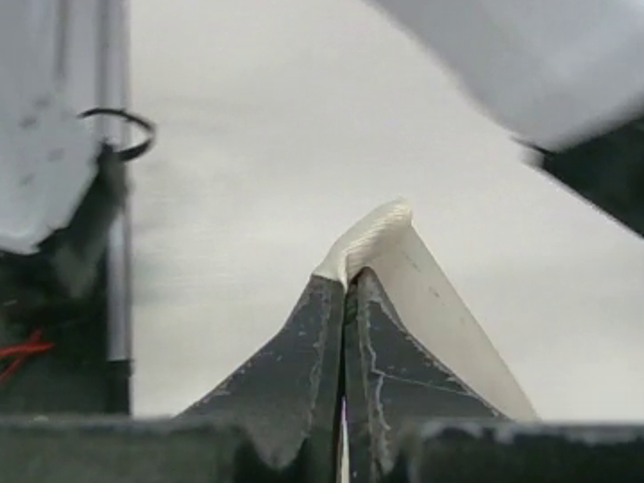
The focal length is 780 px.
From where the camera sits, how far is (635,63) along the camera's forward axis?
0.461ft

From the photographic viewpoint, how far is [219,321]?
0.495 meters

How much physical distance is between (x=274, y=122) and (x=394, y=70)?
10.8 cm

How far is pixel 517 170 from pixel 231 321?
0.781 feet

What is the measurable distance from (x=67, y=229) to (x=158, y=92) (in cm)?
22.9

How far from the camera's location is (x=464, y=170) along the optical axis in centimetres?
56.3

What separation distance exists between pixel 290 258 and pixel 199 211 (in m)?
0.070

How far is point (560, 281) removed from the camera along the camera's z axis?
1.744ft

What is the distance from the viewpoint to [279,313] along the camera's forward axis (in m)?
0.501

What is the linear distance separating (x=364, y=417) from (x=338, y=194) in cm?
46.6

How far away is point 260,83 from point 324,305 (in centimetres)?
48.0

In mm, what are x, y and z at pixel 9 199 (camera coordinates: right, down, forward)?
(-126, -17, 318)

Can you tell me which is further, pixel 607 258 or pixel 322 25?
pixel 322 25

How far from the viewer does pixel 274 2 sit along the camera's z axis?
0.614 metres

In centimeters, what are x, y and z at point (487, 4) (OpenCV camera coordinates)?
(3.2, -4.6, 14.5)

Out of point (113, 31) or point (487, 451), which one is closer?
point (487, 451)

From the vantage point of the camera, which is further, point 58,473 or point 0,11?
point 0,11

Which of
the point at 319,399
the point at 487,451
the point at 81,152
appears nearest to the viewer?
the point at 487,451

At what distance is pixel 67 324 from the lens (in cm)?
46.4

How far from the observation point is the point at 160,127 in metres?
0.554

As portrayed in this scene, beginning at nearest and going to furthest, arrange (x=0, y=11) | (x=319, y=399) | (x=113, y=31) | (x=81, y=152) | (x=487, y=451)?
(x=487, y=451)
(x=319, y=399)
(x=0, y=11)
(x=81, y=152)
(x=113, y=31)

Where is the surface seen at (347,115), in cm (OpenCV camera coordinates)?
(2.0, -9.5, 57.4)

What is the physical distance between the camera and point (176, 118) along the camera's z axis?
1.831ft
